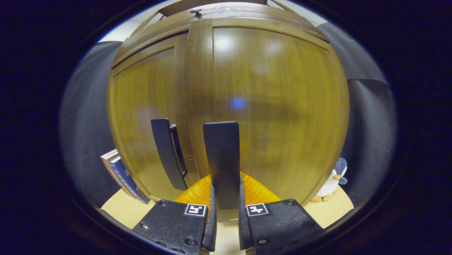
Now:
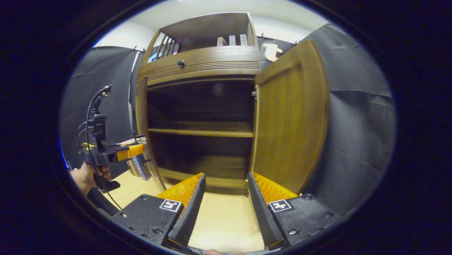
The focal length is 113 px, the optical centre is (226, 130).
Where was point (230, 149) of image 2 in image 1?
hidden
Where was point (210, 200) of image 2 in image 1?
hidden
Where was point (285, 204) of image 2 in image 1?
on the gripper
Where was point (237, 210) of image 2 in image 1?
hidden
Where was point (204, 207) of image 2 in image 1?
hidden
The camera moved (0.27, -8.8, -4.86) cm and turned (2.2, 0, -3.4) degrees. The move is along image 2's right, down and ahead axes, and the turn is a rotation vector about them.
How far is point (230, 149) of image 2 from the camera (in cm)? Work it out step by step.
Same point in image 1: hidden, so can't triangulate
Depth by eye ≈ 82.5 cm
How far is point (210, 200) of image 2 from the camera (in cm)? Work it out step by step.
Same point in image 1: hidden, so can't triangulate
Depth by eye ≈ 49.0 cm
